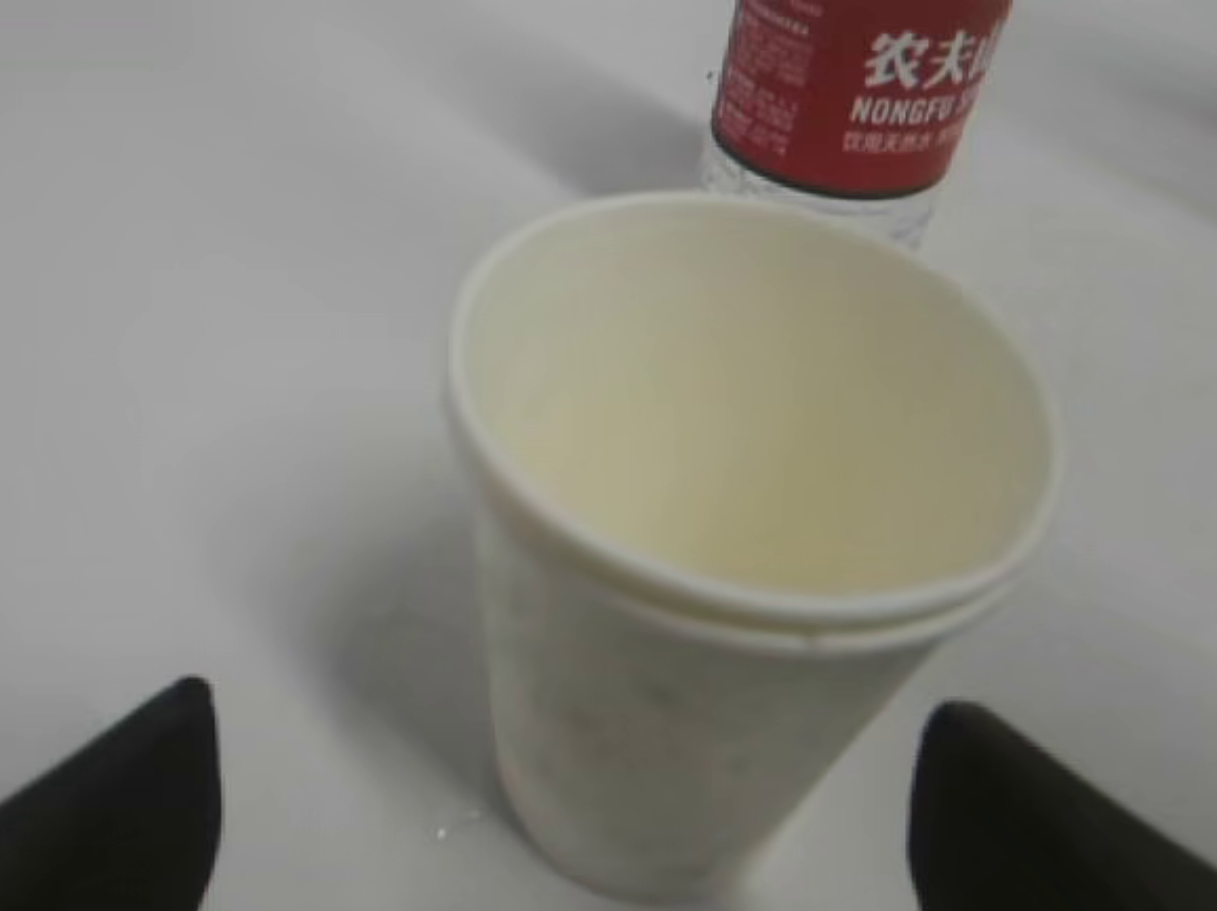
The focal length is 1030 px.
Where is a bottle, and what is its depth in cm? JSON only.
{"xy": [845, 95], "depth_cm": 24.4}
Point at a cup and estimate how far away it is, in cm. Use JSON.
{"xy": [729, 630], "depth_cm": 10.6}
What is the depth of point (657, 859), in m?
0.15
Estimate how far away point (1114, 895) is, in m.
0.08
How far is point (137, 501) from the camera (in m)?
0.21
